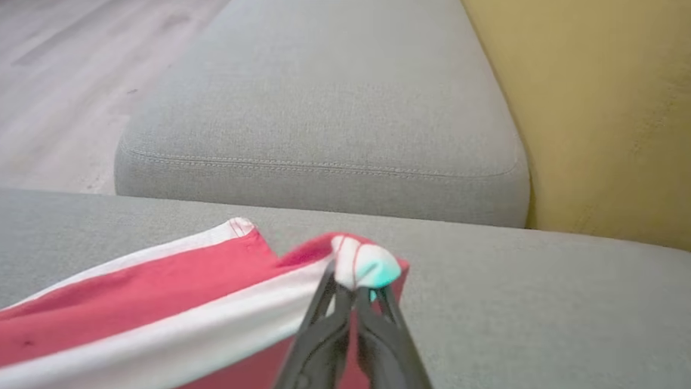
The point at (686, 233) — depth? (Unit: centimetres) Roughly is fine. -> 40 centimetres
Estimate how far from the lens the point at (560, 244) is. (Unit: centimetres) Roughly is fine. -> 33 centimetres
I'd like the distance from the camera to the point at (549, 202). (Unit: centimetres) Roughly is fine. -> 48 centimetres
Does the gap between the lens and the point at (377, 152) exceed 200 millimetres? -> yes
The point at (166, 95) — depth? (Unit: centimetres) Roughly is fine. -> 54 centimetres
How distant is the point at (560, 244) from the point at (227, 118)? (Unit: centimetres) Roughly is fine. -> 41 centimetres
